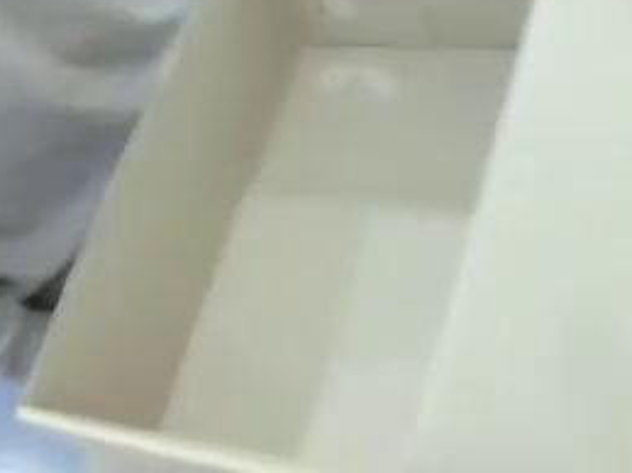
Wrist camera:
Question: what is distance of point (442, 432) to the camera
A) 754 mm
B) 351 mm
Answer: B)

Question: Determine whether the box seen at (325, 223) or point (516, 252) is closer to the camera.
A) the box seen at (325, 223)
B) point (516, 252)
Answer: B)

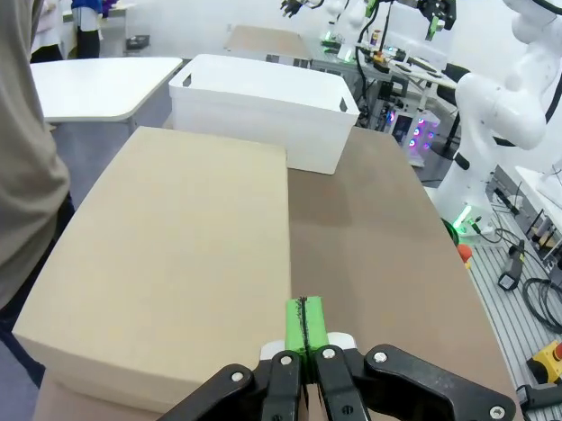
Question: what is distance of the white bin seen at (263, 108) to the camera
A) 269 mm
B) 550 mm
Answer: B)

Question: Determine whether point (498, 221) or point (297, 357) is closer to the camera.
A) point (498, 221)
B) point (297, 357)
Answer: B)

